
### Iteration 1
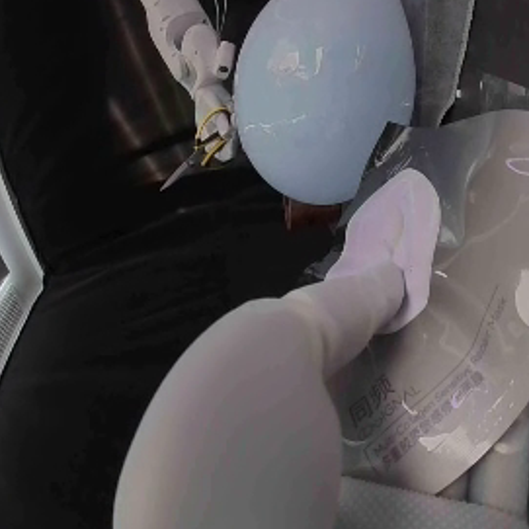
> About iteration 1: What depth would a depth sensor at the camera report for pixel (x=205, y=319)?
Estimated at 0.99 m.
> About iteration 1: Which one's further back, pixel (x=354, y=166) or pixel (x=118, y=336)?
Pixel (x=118, y=336), by depth.

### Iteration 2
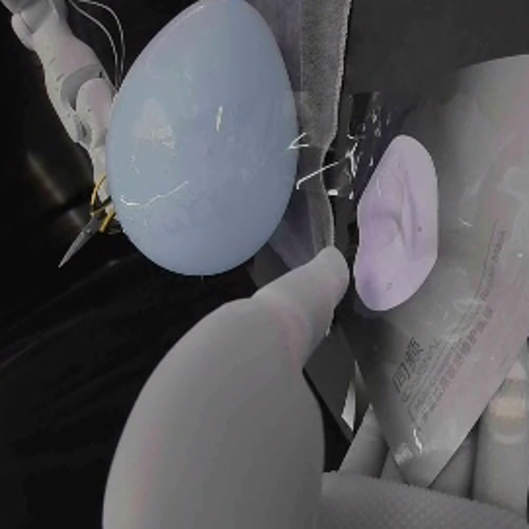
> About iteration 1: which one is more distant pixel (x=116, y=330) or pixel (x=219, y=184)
It's pixel (x=219, y=184).
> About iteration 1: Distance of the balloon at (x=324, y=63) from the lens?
The depth is 0.18 m.
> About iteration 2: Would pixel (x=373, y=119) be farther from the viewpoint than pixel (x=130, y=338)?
No
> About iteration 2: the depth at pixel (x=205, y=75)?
I'd estimate 0.17 m.
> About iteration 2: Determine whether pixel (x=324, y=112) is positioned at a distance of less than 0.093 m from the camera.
No
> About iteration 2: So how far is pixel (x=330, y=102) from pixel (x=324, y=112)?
~0.01 m
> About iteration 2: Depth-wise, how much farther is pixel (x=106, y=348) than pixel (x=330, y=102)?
It's 0.80 m deeper.
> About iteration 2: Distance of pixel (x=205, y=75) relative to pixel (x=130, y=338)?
roughly 1.05 m
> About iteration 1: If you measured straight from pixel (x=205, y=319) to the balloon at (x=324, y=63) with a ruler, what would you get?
Estimated: 0.89 m.
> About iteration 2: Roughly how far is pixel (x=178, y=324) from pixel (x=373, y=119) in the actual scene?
Somewhere around 1.01 m.
